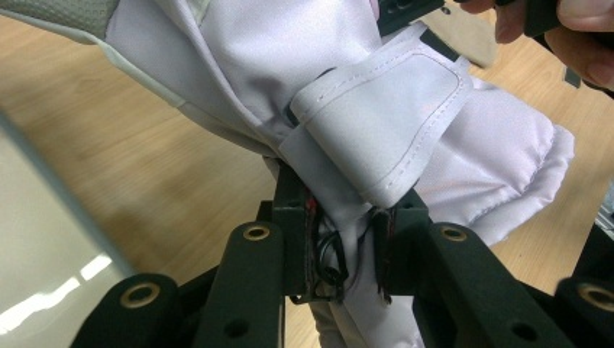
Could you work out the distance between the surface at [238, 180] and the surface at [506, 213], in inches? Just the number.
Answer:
8
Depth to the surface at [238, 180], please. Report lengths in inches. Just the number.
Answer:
10
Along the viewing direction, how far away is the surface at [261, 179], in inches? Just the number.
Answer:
10
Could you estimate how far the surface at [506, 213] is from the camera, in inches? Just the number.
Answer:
4
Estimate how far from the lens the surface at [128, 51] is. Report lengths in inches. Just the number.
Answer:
4
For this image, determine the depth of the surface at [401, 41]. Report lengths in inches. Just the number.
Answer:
4
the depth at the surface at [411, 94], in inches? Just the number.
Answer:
3
